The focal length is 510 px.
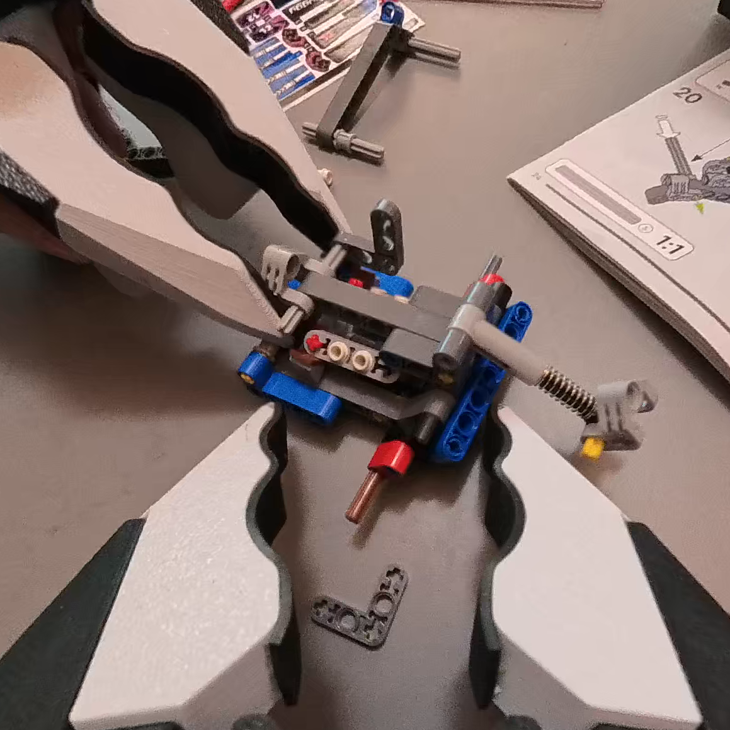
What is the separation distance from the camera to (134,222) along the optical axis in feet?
0.453

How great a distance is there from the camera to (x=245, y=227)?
8.71 inches

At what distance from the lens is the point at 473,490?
149 millimetres

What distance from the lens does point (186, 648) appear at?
6.4cm

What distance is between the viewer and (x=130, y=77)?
163 mm

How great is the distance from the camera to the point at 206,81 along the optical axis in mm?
158

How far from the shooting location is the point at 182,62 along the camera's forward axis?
157 mm

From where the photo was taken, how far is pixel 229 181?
0.608 ft

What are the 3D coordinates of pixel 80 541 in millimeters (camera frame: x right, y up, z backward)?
(-94, -60, -165)

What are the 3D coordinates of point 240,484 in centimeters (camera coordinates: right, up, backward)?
(-2.4, -2.4, -9.7)

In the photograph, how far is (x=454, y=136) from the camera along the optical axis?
223 mm

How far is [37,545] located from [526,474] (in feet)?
0.534

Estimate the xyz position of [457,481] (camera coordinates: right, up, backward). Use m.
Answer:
(0.029, -0.037, -0.151)

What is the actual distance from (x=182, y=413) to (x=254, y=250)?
7.2cm
